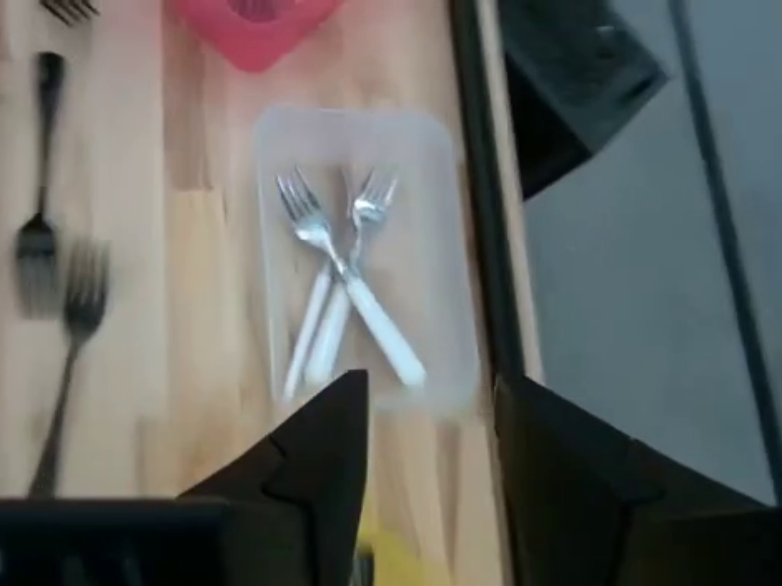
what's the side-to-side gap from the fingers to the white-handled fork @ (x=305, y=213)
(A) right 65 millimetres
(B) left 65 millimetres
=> B
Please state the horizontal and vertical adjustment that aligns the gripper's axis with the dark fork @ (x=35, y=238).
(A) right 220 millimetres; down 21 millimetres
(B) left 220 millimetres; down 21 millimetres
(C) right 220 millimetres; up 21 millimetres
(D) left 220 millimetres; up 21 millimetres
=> B
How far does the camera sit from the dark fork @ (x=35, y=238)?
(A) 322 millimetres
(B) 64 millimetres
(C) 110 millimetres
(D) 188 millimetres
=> A
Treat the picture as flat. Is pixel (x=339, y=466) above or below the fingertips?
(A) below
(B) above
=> A
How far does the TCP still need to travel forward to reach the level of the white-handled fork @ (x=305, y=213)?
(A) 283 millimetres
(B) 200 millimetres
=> A
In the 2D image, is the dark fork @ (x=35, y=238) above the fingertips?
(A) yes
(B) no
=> A
